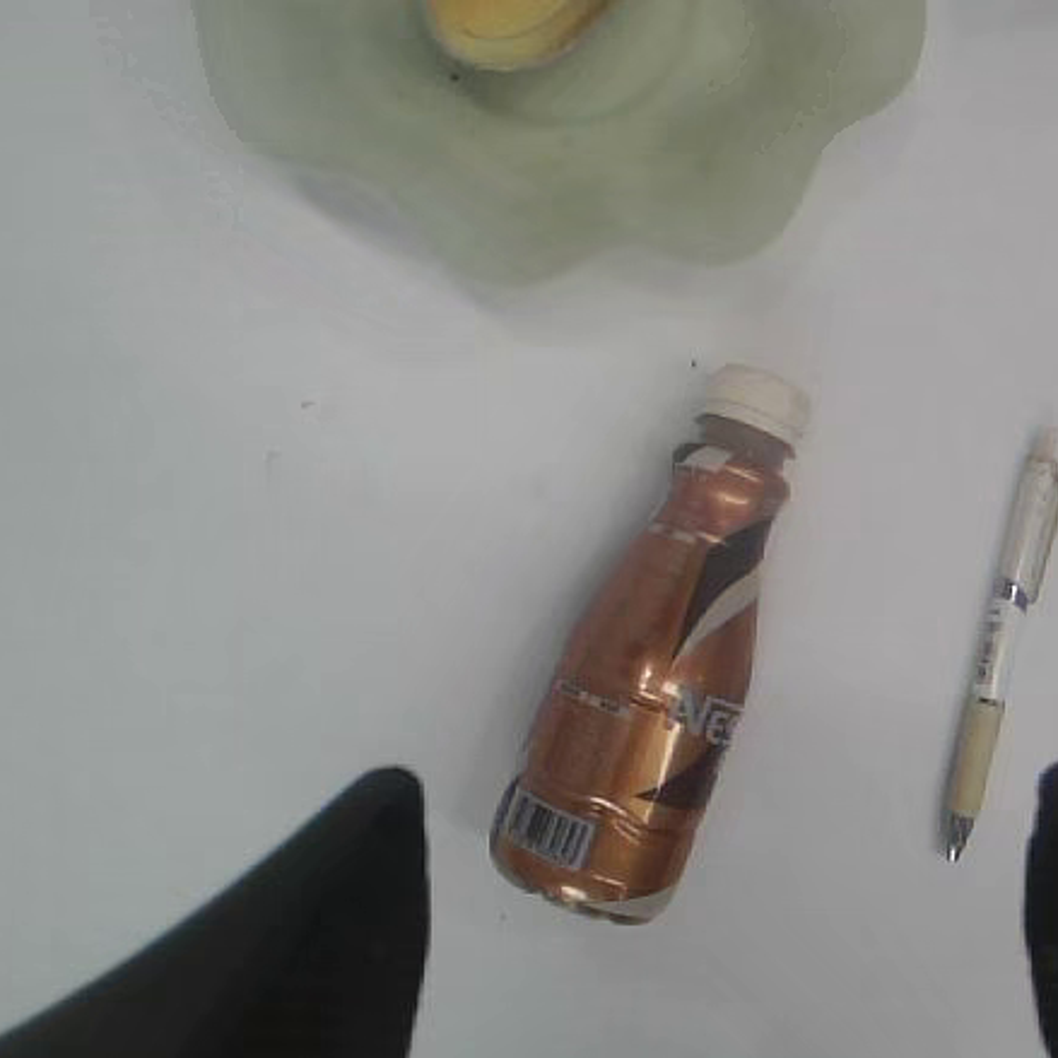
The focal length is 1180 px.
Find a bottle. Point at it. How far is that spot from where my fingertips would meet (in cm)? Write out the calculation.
Where the fingertips would meet: pixel (730, 851), depth ≈ 12.0 cm
Bottle: pixel (596, 820), depth ≈ 32.9 cm
Forward = object depth − fingertip depth = 32.9 − 12.0 = 20.9 cm
Right of the fingertips ≈ -3.3 cm
Down from the fingertips ≈ 4.6 cm
Straight-line distance = √(forward² + right² + down²) = √(20.9² + (-3.3)² + 4.6²) = 21.7 cm
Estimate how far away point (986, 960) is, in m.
0.40
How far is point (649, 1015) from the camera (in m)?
0.39
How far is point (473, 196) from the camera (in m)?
0.38
